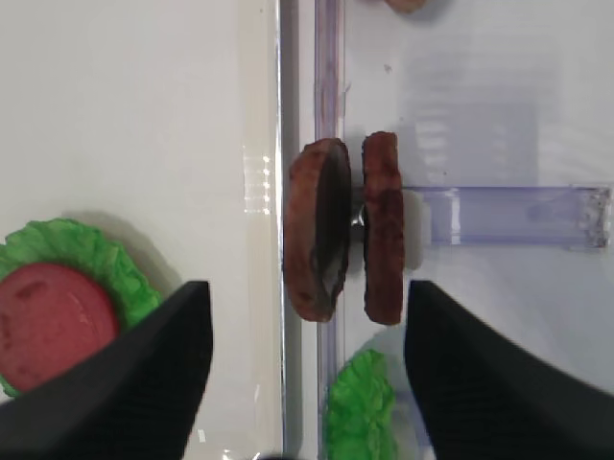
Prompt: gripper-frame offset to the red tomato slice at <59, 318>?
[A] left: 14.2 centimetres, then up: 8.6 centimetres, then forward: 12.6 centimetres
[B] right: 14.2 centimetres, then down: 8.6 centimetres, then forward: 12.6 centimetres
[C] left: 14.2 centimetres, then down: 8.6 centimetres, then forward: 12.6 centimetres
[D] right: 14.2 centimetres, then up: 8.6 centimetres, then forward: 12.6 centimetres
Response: C

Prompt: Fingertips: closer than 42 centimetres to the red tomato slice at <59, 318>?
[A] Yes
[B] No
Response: A

